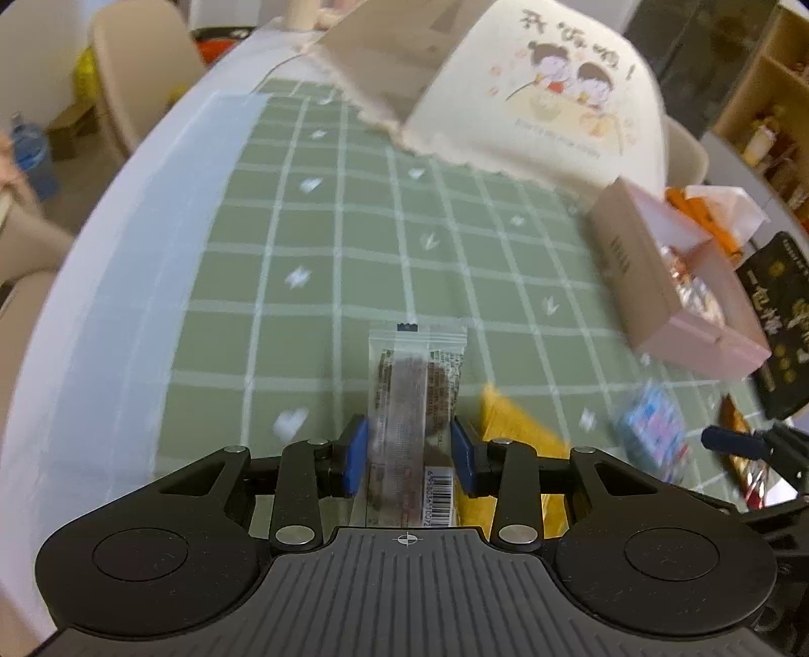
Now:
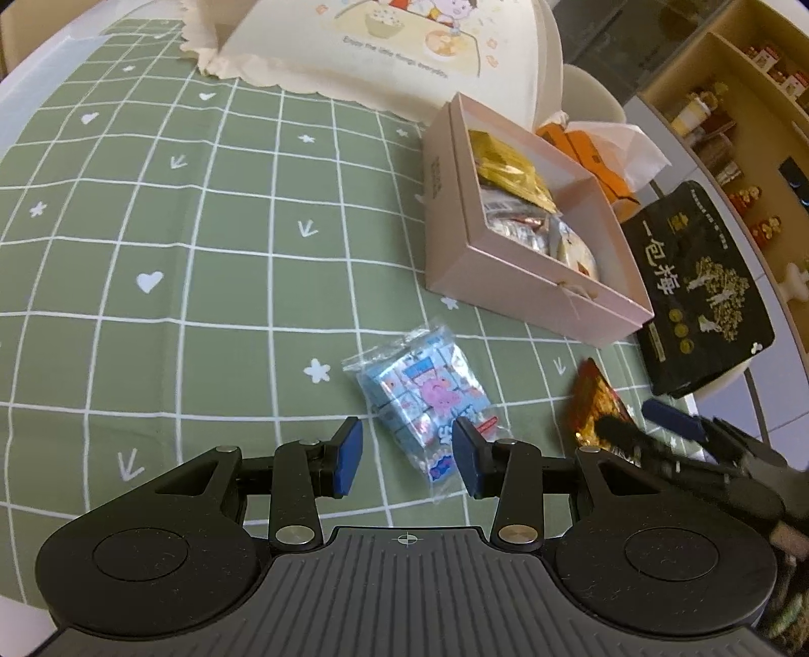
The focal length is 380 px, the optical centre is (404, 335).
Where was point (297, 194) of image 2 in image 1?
[534, 273]
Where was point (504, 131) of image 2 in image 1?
[651, 206]
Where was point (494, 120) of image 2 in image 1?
[644, 198]
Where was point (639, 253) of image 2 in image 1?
[750, 300]
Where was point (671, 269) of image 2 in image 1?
[774, 311]
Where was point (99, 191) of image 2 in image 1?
[368, 263]
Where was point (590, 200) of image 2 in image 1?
[712, 258]
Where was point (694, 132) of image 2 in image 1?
[764, 161]
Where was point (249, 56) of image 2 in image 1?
[434, 132]
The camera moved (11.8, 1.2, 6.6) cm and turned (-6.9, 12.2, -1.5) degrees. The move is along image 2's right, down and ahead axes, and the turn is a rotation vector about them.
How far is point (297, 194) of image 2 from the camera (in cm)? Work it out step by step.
Match in image 1: (534, 273)
Lens distortion: too large to triangulate
Estimated depth: about 24.1 cm
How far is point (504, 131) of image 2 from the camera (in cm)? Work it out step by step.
Match in image 1: (651, 206)
Lens distortion: too large to triangulate
Estimated depth: about 33.1 cm
